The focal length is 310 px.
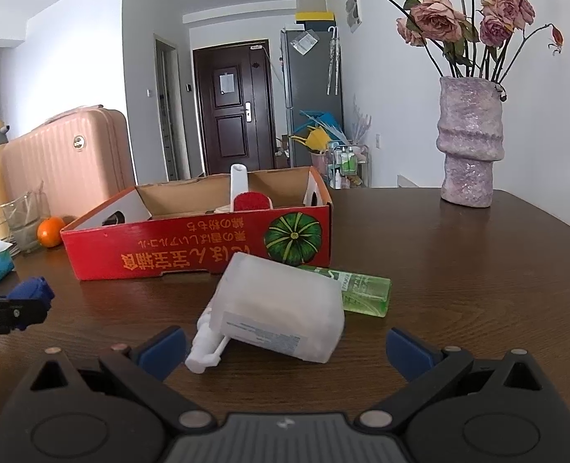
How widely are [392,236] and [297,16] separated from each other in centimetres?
320.5

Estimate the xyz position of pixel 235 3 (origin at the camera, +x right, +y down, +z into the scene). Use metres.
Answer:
(-0.710, -3.313, 3.502)

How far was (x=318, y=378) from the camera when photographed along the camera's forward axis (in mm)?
190

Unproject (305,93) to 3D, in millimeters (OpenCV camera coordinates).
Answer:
(201, -1374, 2834)

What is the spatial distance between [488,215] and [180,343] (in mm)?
539

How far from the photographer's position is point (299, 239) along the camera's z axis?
0.314m

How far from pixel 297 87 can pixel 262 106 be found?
1.818m

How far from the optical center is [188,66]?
404.7 centimetres

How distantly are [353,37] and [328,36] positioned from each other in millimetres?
670

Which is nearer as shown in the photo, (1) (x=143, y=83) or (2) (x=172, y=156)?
(1) (x=143, y=83)

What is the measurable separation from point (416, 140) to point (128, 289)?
129.5 centimetres

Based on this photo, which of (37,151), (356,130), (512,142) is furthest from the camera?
(356,130)

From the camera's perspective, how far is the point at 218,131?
4.626m

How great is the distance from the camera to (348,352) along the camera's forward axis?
210mm

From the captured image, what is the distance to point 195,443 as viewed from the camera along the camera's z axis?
0.044 m

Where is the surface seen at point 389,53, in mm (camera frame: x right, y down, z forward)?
(552, -967, 1386)

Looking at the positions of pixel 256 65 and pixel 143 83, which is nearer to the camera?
pixel 143 83

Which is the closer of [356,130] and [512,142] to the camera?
[512,142]

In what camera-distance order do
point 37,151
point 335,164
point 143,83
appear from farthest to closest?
point 143,83
point 335,164
point 37,151

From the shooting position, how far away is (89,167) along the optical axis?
1.602 ft

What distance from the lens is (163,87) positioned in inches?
133.04

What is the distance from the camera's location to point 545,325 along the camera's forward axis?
195 millimetres

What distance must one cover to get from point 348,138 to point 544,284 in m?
2.595
